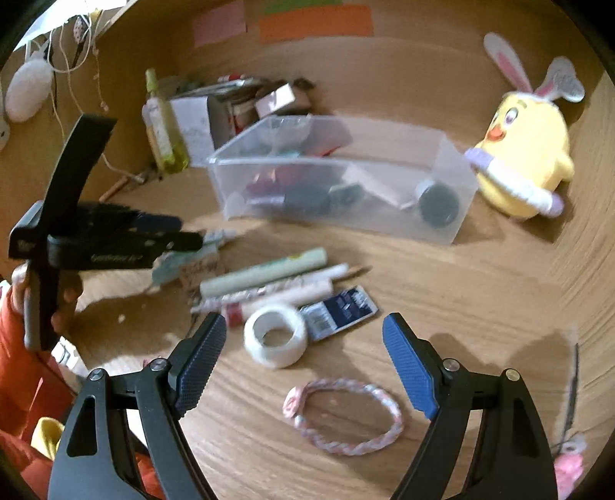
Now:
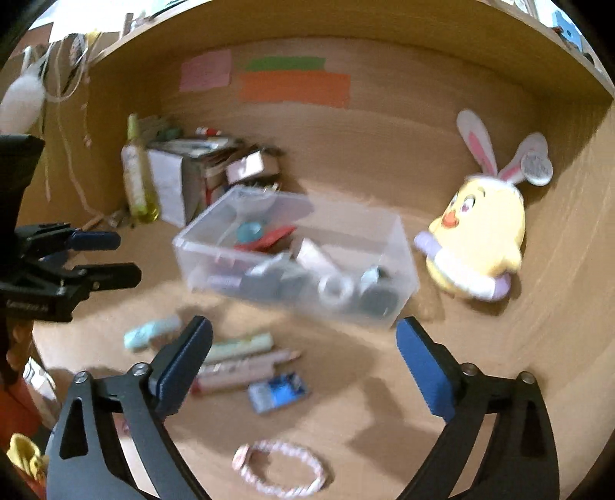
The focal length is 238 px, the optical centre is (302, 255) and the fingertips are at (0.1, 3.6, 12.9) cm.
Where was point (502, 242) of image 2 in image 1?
[552, 150]
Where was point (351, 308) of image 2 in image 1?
[409, 221]
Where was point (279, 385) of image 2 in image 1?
[338, 304]
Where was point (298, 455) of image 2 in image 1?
[368, 394]
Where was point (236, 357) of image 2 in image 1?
[285, 277]
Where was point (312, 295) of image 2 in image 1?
[365, 210]
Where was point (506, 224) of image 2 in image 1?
[552, 134]
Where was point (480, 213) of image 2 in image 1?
[524, 124]
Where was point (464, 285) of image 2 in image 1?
[523, 195]
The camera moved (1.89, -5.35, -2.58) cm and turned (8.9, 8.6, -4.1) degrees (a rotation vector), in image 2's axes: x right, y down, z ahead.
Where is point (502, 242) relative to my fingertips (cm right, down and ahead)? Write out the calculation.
Same point in image 1: (552, 150)
Lens distortion: too large to triangulate
Depth ≈ 20.5 cm
Right of the camera ≈ 23.3 cm
Down from the camera ≈ -1.6 cm
Offset = (right, down, depth) − fingertips = (23.3, -1.6, 20.5) − (0.1, 3.6, 12.9) = (23.2, -5.2, 7.6) cm
Between the fingers? no
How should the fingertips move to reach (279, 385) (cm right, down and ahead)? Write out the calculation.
Same point in image 1: (338, 304)
Lens distortion: too large to triangulate
Depth ≈ 18.9 cm
Right of the camera ≈ -2.1 cm
Down from the camera ≈ 11.5 cm
Offset = (right, down, depth) − fingertips = (-2.1, 11.5, 18.9) − (0.1, 3.6, 12.9) = (-2.2, 7.9, 6.0) cm
Between the fingers? no
